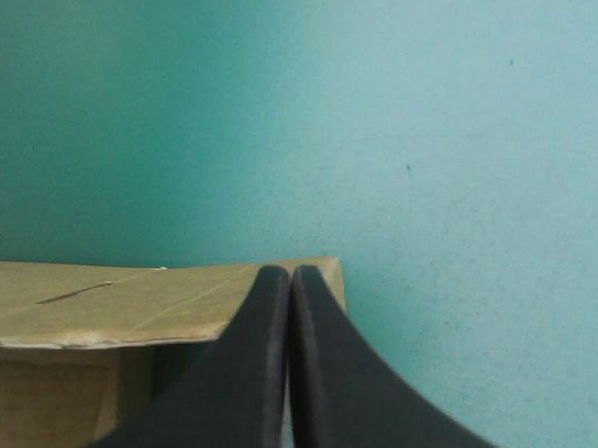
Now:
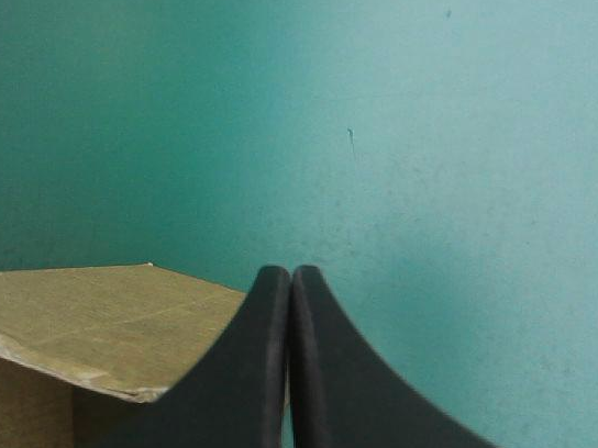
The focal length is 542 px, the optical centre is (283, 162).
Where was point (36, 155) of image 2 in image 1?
[77, 170]
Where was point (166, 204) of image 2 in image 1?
[215, 229]
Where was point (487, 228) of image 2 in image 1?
[543, 272]
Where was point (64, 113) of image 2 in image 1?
[109, 129]
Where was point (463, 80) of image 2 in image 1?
[521, 125]
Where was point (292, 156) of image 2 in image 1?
[349, 188]
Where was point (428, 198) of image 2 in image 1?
[485, 238]
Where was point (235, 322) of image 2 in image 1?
on the gripper
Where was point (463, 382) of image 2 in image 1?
[518, 423]
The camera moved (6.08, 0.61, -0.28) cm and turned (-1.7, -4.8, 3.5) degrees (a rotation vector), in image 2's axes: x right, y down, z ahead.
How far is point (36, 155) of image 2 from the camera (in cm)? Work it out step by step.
In image 1: (77, 170)
Lens distortion: small
Without the rotation = (77, 170) rotated by (1.7, 4.8, -3.5) degrees = (128, 165)
Parallax in x = 128 − 36 = 92 px
Pixels from centre = 128 − 283 = -155 px
Depth = (focal length × move right − pixels from centre × move ahead) ÷ parallax = (542 × 6.08 − (-155) × (-0.28)) ÷ 92 = (3295.36 − 43.4) ÷ 92 = 3251.96 ÷ 92 = 35.3 cm
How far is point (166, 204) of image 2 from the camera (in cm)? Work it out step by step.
In image 1: (215, 229)
Lens distortion: small
Without the rotation = (215, 229) rotated by (1.7, 4.8, -3.5) degrees = (265, 215)
Parallax in x = 265 − 166 = 99 px
Pixels from centre = 265 − 283 = -18 px
Depth = (focal length × move right − pixels from centre × move ahead) ÷ parallax = (542 × 6.08 − (-18) × (-0.28)) ÷ 99 = (3295.36 − 5.04) ÷ 99 = 3290.32 ÷ 99 = 33.2 cm
